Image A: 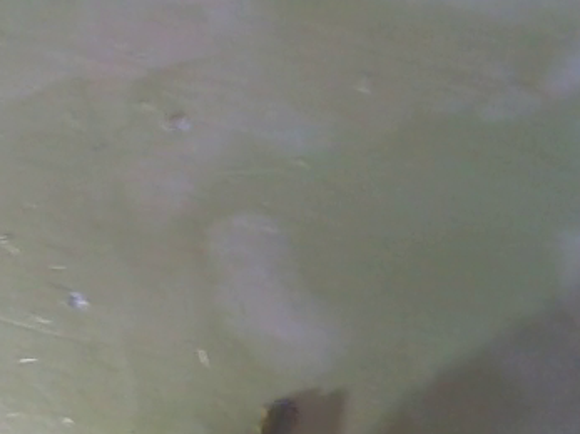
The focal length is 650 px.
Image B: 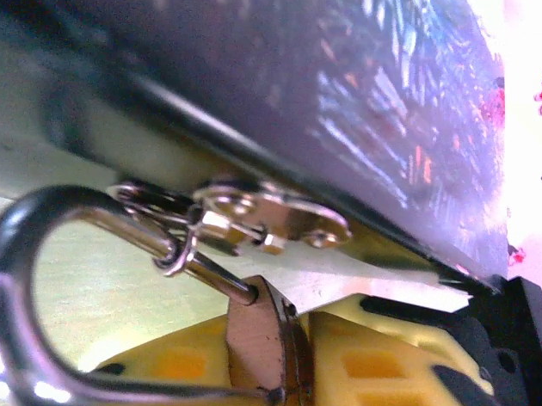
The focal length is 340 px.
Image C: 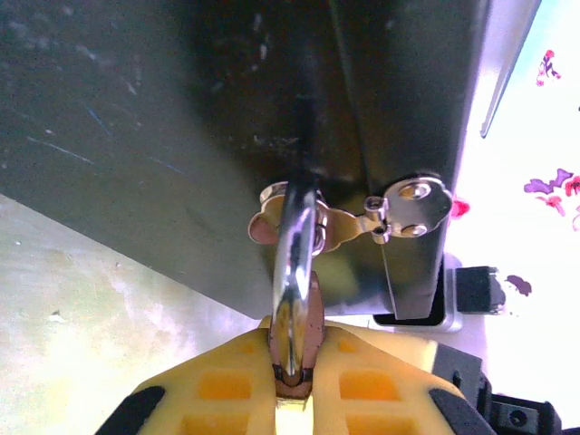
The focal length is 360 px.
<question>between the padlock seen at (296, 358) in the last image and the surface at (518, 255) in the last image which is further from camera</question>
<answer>surface at (518, 255) in the last image</answer>
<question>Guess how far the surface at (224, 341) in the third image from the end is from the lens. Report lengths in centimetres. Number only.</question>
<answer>9.8</answer>
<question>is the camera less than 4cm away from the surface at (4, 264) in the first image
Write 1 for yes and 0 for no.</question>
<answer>0</answer>
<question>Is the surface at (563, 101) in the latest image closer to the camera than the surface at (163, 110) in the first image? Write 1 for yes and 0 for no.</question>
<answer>0</answer>
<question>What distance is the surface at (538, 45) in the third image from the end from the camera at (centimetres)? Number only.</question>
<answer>10.7</answer>
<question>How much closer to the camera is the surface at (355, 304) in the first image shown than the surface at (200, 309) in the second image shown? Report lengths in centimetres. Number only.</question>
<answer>2.3</answer>
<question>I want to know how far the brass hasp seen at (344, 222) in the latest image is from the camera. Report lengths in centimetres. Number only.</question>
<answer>7.1</answer>
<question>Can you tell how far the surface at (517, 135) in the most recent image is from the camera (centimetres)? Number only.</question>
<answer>61.4</answer>
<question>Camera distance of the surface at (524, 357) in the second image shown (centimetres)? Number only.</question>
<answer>10.9</answer>
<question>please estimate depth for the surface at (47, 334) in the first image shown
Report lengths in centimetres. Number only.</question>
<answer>9.6</answer>
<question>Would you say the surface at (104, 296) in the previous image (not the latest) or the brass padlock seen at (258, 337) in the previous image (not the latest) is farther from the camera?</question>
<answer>surface at (104, 296) in the previous image (not the latest)</answer>
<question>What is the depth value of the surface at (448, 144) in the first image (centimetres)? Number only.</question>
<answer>10.4</answer>
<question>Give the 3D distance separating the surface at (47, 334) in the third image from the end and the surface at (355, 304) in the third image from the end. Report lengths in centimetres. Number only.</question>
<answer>4.8</answer>
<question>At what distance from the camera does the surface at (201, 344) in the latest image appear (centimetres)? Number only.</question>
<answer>18.0</answer>
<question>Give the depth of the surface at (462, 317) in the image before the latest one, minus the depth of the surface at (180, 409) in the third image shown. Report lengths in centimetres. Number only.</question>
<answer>5.1</answer>
